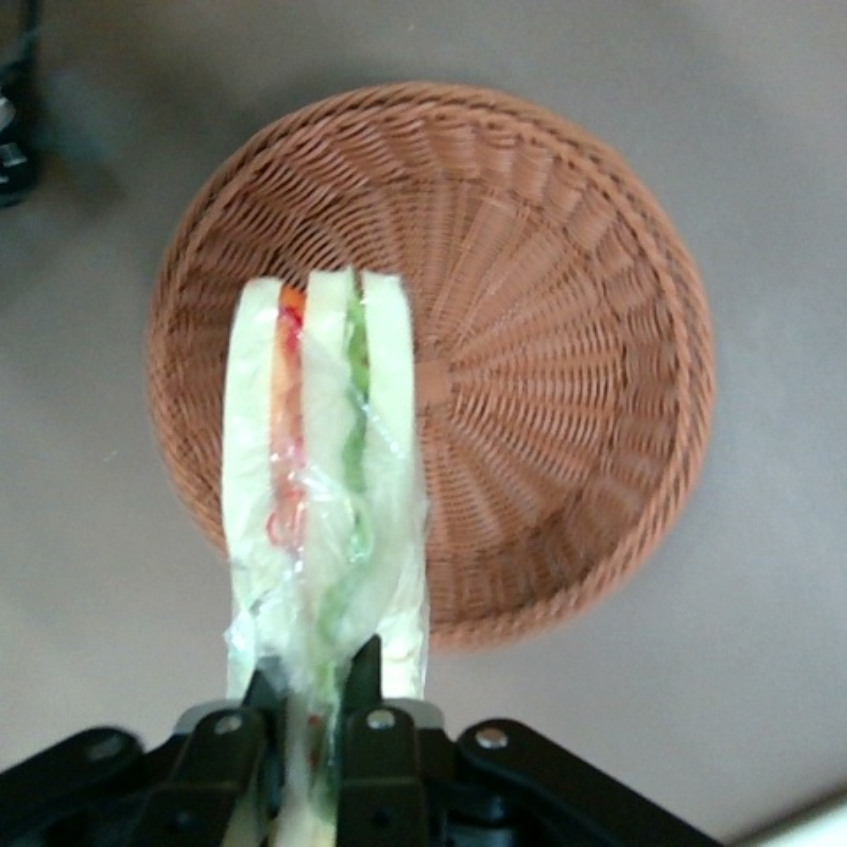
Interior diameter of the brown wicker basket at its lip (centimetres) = 26.5
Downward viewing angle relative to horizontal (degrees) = 73
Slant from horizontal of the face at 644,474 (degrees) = 62
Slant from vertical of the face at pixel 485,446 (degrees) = 89
